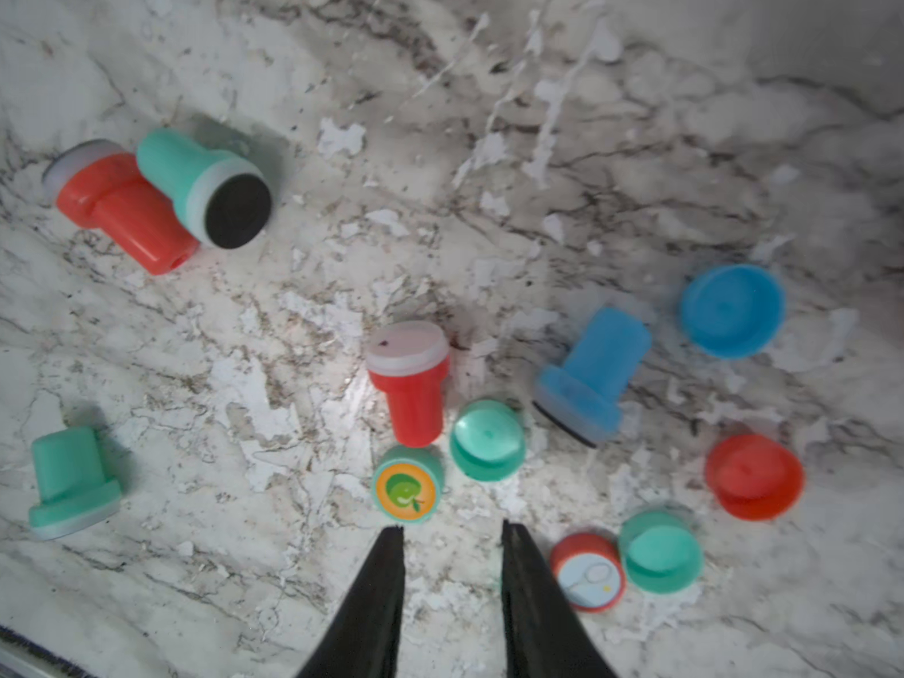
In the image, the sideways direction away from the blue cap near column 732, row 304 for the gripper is left.
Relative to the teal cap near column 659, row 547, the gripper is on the left.
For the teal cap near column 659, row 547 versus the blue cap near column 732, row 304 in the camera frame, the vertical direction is down.
